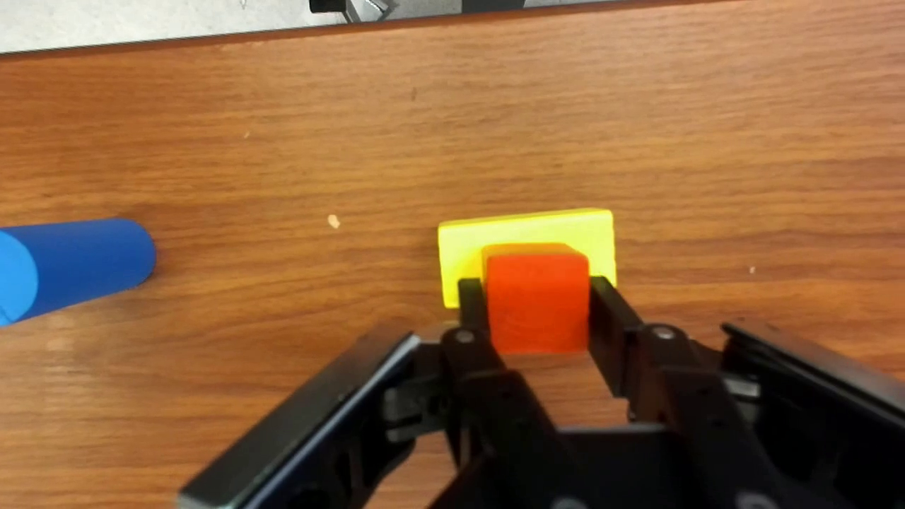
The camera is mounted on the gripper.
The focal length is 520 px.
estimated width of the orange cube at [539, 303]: 3.1 centimeters
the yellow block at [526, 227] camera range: 17.6 centimeters
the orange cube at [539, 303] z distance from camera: 15.7 centimeters
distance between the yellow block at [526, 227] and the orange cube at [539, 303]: 3.1 centimeters
